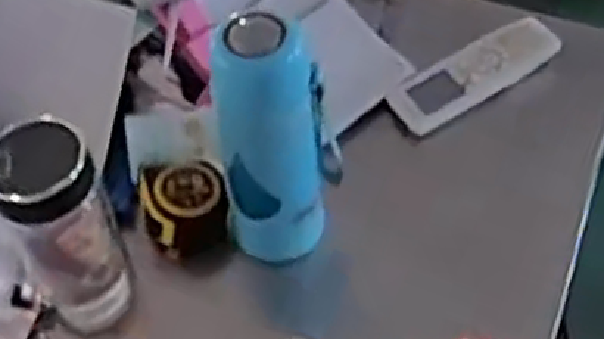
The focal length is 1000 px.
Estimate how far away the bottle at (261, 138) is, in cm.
71.3
